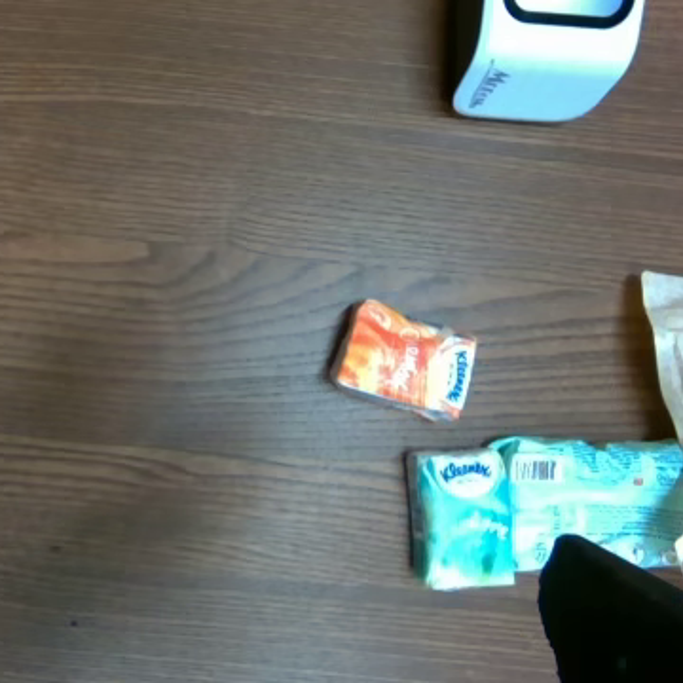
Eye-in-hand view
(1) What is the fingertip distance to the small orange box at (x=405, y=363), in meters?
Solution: 0.268 m
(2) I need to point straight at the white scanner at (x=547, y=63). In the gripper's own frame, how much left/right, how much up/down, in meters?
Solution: Right: 0.165 m; up: 0.063 m
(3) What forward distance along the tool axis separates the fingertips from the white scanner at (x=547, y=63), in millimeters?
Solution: 304 mm
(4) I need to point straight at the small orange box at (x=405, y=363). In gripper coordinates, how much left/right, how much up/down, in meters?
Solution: Right: 0.087 m; down: 0.090 m
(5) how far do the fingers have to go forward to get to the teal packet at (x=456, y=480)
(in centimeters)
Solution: 20.6 cm
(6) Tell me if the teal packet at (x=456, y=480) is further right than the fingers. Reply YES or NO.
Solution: YES
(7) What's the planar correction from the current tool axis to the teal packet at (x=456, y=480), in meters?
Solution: Right: 0.116 m; down: 0.149 m
